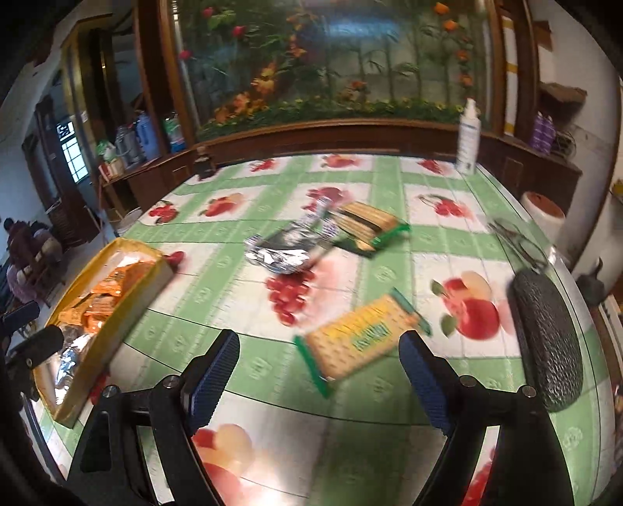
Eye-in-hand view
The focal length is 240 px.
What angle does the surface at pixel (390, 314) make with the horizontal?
~1 degree
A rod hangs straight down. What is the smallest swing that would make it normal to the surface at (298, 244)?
~7 degrees
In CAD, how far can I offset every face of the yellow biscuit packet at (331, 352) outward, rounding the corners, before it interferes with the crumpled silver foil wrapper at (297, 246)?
~72 millimeters
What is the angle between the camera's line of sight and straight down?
~50 degrees
